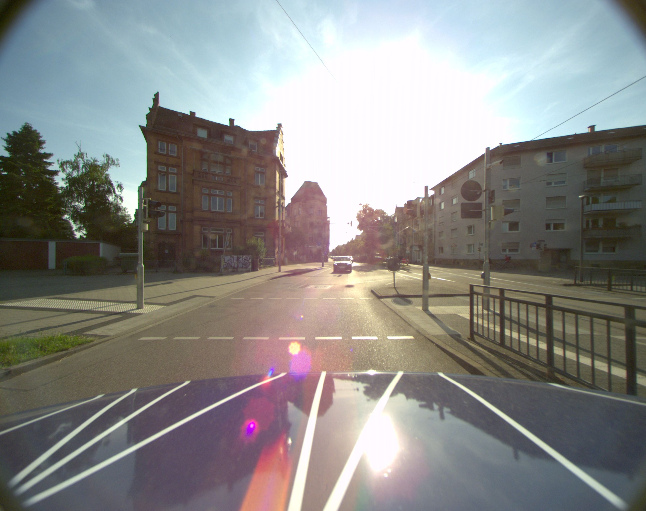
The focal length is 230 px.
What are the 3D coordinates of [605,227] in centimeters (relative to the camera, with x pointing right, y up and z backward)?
(3601, 394, -2899)

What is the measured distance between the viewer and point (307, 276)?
61.8 ft

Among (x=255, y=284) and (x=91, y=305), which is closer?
(x=91, y=305)

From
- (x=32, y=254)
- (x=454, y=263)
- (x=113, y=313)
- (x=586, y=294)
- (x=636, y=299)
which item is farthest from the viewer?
(x=454, y=263)

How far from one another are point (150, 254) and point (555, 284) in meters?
31.1

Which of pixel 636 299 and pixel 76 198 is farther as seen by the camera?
pixel 76 198

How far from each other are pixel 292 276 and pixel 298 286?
5608 millimetres

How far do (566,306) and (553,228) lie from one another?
1189 inches

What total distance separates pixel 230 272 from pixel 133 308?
37.3 ft

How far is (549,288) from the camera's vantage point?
12.1 m

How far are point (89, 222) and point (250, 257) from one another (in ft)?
84.3

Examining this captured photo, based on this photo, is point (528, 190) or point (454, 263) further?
point (454, 263)

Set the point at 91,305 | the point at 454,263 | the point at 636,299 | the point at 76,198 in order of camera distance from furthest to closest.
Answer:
the point at 454,263 > the point at 76,198 > the point at 636,299 > the point at 91,305

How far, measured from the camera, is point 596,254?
27.7 meters

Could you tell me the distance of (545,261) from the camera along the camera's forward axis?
29.3 metres

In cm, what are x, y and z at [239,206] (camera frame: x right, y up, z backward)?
(-861, 518, -2303)

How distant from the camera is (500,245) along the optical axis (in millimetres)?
31030

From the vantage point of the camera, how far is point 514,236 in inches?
1200

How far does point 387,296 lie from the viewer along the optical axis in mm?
9207

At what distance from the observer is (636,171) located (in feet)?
86.4

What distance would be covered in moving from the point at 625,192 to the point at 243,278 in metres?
43.4

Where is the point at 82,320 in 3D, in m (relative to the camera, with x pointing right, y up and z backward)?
(-6.13, -1.59, -5.76)

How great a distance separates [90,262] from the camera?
50.2ft
